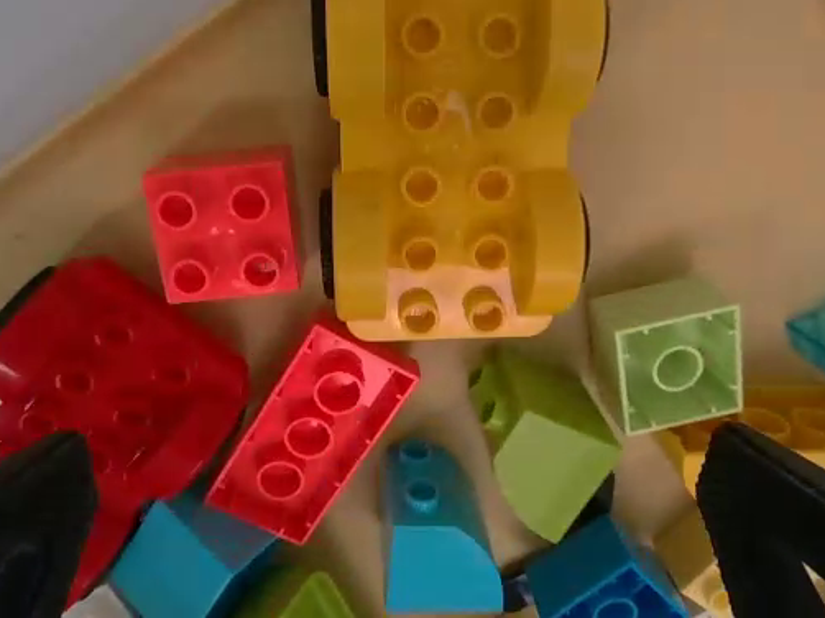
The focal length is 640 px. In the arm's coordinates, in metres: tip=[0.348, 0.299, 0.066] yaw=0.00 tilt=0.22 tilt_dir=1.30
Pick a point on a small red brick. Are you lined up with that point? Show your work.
Small red brick: at (222, 225)
Going straight down, the gripper lands at: (385, 317)
Gap right in the image: about -0.038 m
Gap up in the image: about 0.021 m
Image right, in the arm's axes = (cos(yaw), sin(yaw)) = (cos(0.00), sin(0.00)) = (1.000, 0.000)
Image up, in the arm's axes = (-sin(yaw), cos(yaw)) = (0.000, 1.000)
Move = gap right * image right + gap up * image up = -0.038 * (1.000, 0.000) + 0.021 * (0.000, 1.000) = (-0.038, 0.021) m
Goal = tip + move = (0.348, 0.299) + (-0.038, 0.021) = (0.310, 0.320) m
Distance to move = sqrt((-0.038)^2 + 0.021^2) = 0.043 m
Lined up (within 0.02 m)? 0.043 >= 0.02, so no
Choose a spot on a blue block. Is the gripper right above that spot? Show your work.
Blue block: at (605, 571)
Going straight down, the gripper lands at: (385, 317)
Gap right in the image: about 0.063 m
Gap up in the image: about -0.084 m
Image right, in the arm's axes = (cos(yaw), sin(yaw)) = (cos(0.00), sin(0.00)) = (1.000, 0.000)
Image up, in the arm's axes = (-sin(yaw), cos(yaw)) = (0.000, 1.000)
Move = gap right * image right + gap up * image up = 0.063 * (1.000, 0.000) + (-0.084) * (0.000, 1.000) = (0.063, -0.084) m
Goal = tip + move = (0.348, 0.299) + (0.063, -0.084) = (0.411, 0.215) m
Distance to move = sqrt(0.063^2 + (-0.084)^2) = 0.105 m
Lined up (within 0.02 m)? 0.105 >= 0.02, so no
